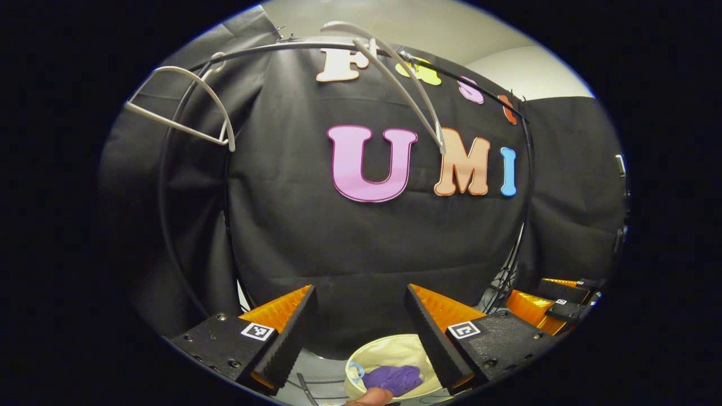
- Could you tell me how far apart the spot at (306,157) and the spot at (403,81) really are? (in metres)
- roughly 0.555 metres
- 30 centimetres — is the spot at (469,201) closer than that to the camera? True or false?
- false
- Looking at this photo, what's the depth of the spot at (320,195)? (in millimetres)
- roughly 564 millimetres
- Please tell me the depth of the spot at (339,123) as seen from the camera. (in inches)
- roughly 22.0 inches
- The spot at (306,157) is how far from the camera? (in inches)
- roughly 21.4 inches
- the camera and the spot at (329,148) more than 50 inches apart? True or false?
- false
